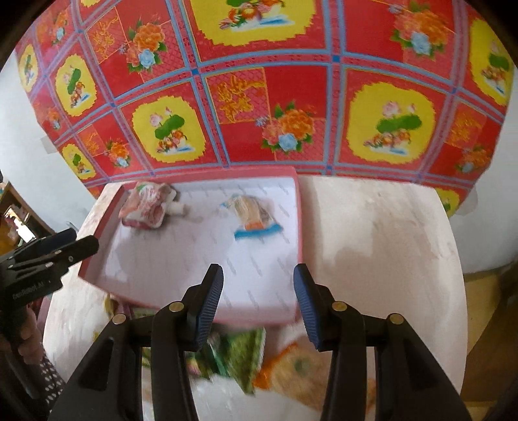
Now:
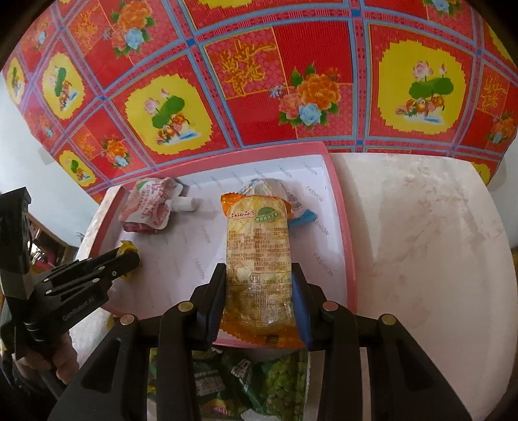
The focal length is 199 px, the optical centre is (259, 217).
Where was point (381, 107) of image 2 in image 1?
[350, 139]
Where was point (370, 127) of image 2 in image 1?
[339, 156]
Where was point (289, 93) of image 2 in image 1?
[272, 123]
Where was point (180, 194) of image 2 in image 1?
[174, 199]
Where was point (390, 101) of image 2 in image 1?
[359, 134]
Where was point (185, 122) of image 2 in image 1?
[183, 137]
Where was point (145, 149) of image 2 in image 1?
[145, 155]
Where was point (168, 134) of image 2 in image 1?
[168, 146]
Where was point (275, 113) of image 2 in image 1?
[258, 139]
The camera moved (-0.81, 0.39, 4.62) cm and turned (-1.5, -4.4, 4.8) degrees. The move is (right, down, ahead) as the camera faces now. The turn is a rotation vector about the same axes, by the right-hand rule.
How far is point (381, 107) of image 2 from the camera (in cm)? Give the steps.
In image 1: (350, 139)
Lens distortion: too large to triangulate
Estimated depth ≈ 15.1 cm
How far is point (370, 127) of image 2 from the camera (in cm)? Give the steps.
In image 1: (339, 156)
Lens distortion: too large to triangulate
Estimated depth ≈ 17.7 cm
